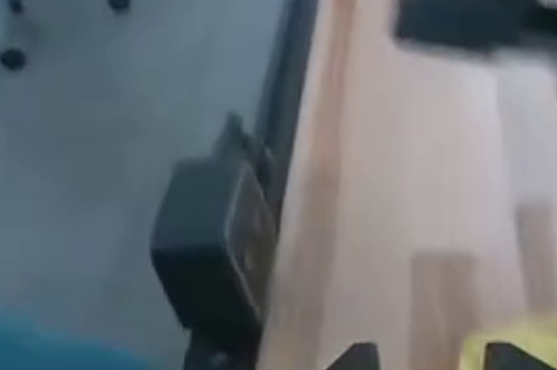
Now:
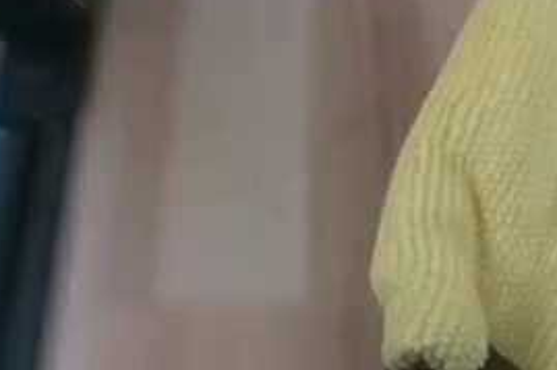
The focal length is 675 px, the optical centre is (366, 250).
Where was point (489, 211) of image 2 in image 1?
out of view
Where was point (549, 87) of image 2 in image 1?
out of view
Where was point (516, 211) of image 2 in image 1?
out of view
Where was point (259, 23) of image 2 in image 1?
[372, 339]
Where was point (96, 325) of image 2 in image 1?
out of view
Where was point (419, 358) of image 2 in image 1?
on the gripper
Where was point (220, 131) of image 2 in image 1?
out of view
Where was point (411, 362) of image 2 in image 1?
on the gripper
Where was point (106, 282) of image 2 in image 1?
out of view
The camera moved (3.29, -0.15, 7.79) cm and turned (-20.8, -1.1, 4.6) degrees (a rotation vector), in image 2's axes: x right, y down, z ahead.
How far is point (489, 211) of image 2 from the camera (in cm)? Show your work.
Match in image 1: out of view, so can't triangulate
Estimated depth ≈ 11.3 cm
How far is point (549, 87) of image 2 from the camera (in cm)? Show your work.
Match in image 1: out of view, so can't triangulate
Estimated depth ≈ 12.3 cm
